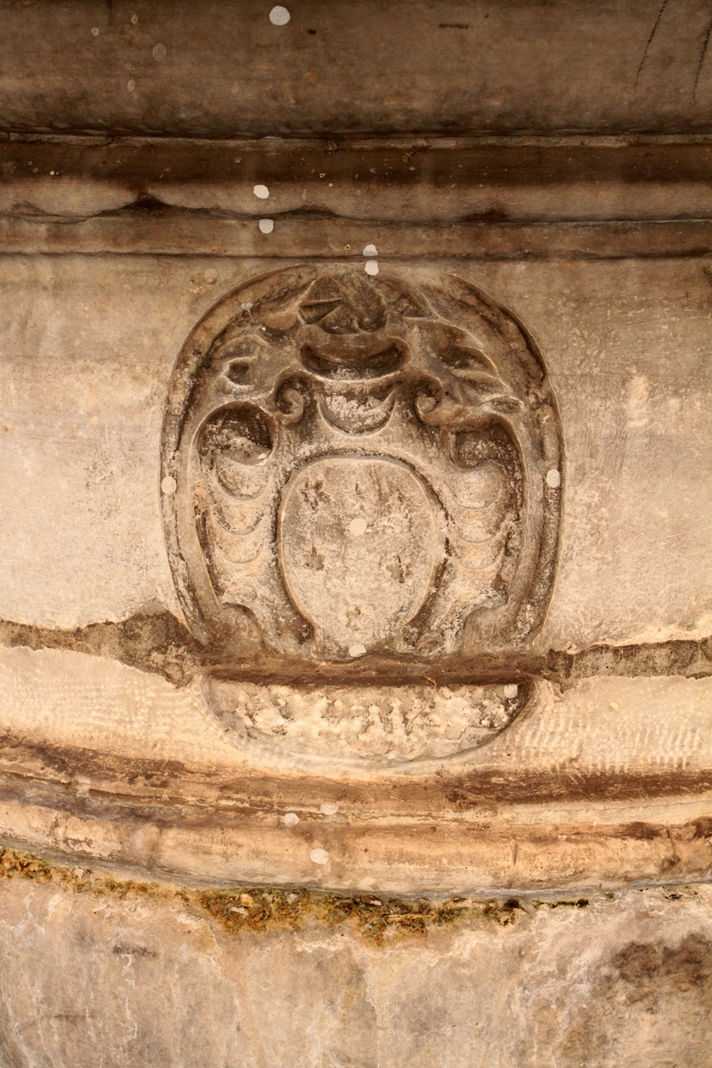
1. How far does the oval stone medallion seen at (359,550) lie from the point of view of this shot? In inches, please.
approximately 40.7 inches
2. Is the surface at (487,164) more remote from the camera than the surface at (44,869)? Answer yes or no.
no
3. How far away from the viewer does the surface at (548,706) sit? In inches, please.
approximately 42.5 inches
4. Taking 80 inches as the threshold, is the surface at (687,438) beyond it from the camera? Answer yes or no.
no
